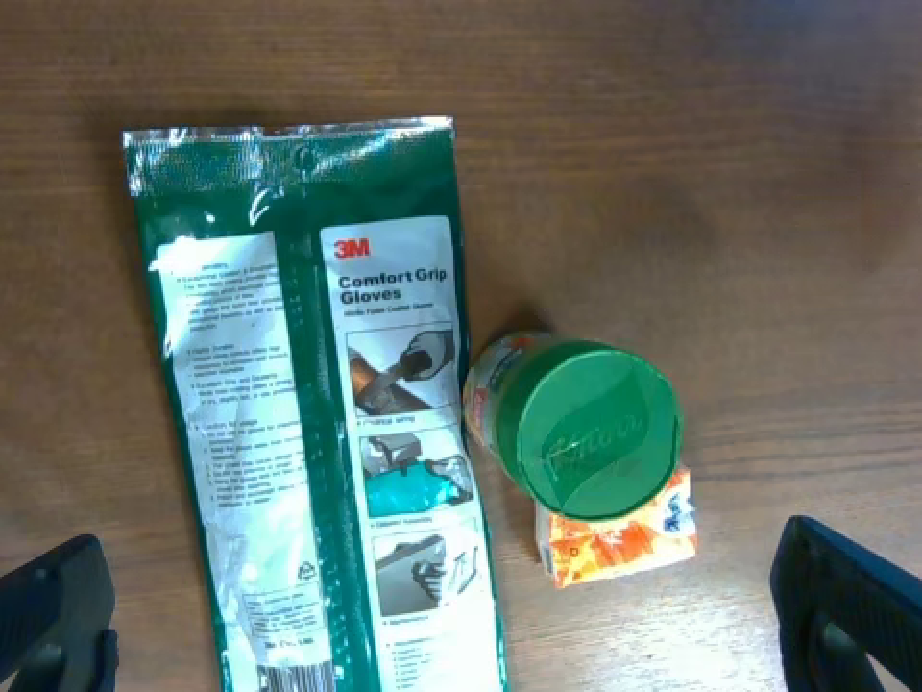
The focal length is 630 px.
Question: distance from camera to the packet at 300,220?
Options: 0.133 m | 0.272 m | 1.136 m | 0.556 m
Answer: 0.272 m

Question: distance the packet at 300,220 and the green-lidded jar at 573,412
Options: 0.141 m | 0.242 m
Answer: 0.141 m

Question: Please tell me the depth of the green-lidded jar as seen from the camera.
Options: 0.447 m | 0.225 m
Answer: 0.225 m

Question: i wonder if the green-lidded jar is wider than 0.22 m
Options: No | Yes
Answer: No

